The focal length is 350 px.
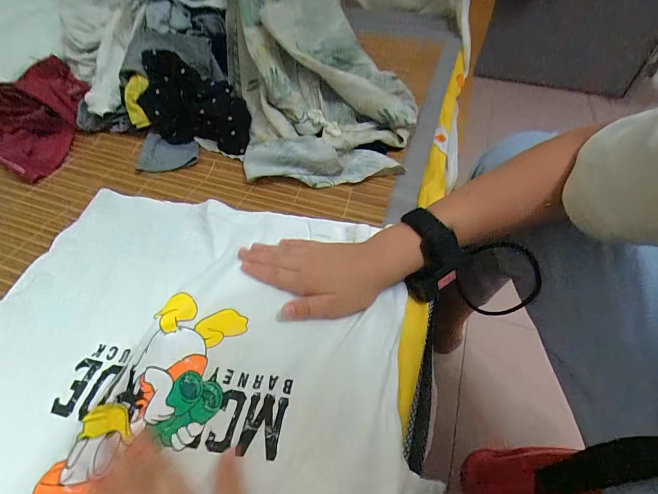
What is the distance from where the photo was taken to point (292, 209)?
467 mm

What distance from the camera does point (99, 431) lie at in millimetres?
281

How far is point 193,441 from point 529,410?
2.267 ft

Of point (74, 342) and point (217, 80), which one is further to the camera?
point (217, 80)

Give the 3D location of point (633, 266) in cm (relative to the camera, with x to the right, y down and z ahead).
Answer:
(27.5, 1.7, 31.9)

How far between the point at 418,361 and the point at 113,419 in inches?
10.63

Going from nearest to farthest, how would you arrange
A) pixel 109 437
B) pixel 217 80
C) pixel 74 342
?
pixel 109 437
pixel 74 342
pixel 217 80

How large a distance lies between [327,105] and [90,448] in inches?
18.46

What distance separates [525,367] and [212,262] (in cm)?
66.6

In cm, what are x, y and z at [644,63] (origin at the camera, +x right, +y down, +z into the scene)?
(132.6, -77.1, 148.4)

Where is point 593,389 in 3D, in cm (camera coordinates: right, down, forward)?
(23.8, 12.8, 31.7)

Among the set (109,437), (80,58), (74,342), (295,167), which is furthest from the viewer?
(80,58)

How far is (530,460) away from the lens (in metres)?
0.553

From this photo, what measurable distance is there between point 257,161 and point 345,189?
0.127 meters

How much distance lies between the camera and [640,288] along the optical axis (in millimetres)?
315

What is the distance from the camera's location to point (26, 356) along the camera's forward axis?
0.321 m

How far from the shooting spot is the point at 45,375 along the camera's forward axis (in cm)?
31.4

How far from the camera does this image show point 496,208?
1.112 feet

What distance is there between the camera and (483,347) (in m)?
0.731

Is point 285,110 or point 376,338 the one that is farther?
point 285,110

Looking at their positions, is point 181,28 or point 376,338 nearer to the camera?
point 376,338

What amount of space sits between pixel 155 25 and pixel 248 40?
0.176m

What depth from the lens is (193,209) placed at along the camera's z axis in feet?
1.478
